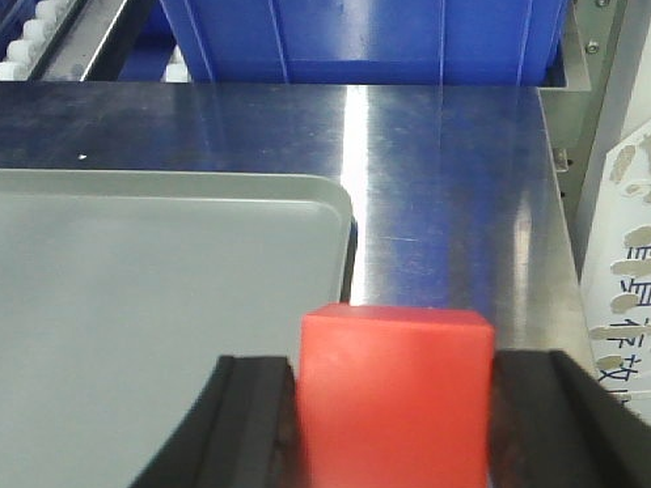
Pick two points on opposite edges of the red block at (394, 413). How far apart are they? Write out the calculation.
Actual size ≈ 3.2 cm
Opposite edges: (296, 408), (489, 419)
Size in pixels = √((489 − 296)² + (419 − 408)²) = 193 px
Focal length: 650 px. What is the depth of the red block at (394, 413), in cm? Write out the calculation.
Depth = focal length × actual size ÷ size in pixels = 650 × 3.2 ÷ 193 = 10.8 cm
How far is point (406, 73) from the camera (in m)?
0.569
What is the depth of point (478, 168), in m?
0.471
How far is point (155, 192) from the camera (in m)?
0.443
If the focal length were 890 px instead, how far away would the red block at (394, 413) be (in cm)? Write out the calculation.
Depth = focal length × actual size ÷ size in pixels = 890 × 3.2 ÷ 193 = 14.8 cm
